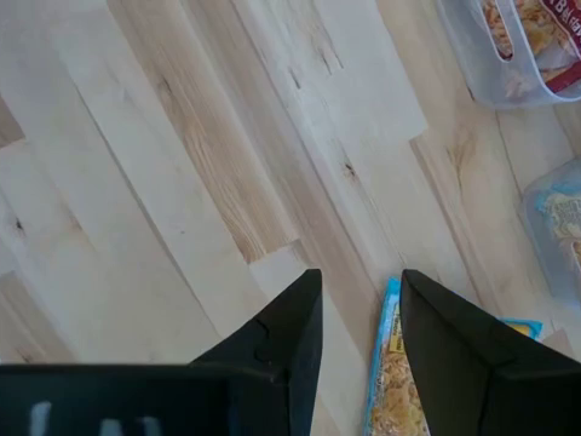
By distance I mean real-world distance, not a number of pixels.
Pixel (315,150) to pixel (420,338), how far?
Approximately 22.5 cm
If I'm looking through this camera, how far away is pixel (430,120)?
Approximately 30.3 cm
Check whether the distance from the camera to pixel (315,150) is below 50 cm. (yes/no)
Yes
